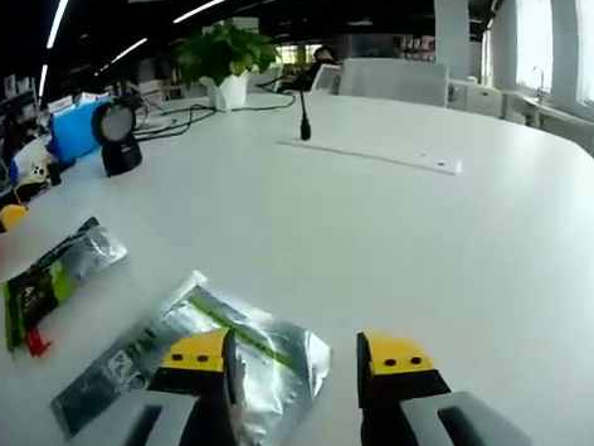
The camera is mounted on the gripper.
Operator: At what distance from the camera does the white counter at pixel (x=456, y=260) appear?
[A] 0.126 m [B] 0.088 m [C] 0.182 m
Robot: C
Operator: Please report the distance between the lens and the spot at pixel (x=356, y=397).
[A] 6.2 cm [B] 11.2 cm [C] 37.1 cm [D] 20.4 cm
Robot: B
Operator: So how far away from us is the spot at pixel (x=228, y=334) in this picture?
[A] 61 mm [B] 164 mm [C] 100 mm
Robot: C
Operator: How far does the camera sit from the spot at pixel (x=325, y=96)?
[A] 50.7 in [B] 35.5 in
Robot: B
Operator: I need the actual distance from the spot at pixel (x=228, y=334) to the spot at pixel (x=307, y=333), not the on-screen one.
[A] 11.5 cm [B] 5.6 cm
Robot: B
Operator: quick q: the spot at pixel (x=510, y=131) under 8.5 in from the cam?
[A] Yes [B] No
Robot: B
